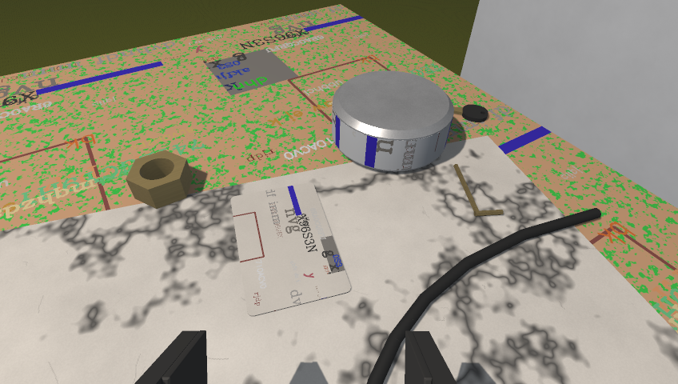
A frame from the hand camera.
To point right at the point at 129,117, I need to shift 15 cm to the left and 10 cm up.
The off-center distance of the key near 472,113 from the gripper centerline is 12 cm to the right.
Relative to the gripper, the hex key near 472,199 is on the right.
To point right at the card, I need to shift 2 cm to the left and 1 cm up.
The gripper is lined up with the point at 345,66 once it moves 2 cm to the right and 15 cm up.
